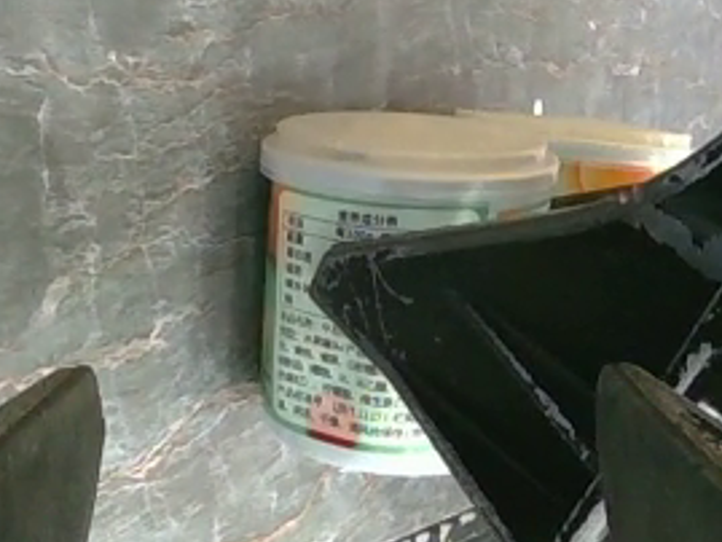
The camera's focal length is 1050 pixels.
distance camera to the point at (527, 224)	178 millimeters
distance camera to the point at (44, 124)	195 millimeters
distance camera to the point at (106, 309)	216 millimeters
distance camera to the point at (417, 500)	352 millimeters
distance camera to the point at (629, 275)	169 millimeters
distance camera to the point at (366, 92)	285 millimeters
